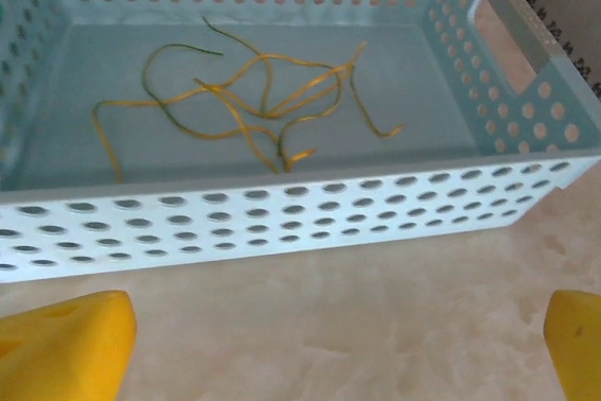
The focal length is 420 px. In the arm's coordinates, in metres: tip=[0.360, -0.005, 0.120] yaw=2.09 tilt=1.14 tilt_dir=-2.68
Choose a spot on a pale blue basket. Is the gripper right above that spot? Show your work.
Pale blue basket: pixel (319, 215)
Where the gripper would land: (309, 398)
Gap right in the image: about -0.002 m
Gap up in the image: about 0.060 m
Image right, in the arm's axes = (cos(yaw), sin(yaw)) = (cos(2.09), sin(2.09)) = (-0.496, 0.868)
Image up, in the arm's axes = (-sin(yaw), cos(yaw)) = (-0.868, -0.496)
Move = gap right * image right + gap up * image up = -0.002 * (-0.496, 0.868) + 0.060 * (-0.868, -0.496) = (-0.051, -0.031) m
Goal = tip + move = (0.360, -0.005) + (-0.051, -0.031) = (0.309, -0.036) m
Distance to move = sqrt((-0.051)^2 + (-0.031)^2) = 0.060 m
Lined up (within 0.02 m)? 0.060 >= 0.02, so no
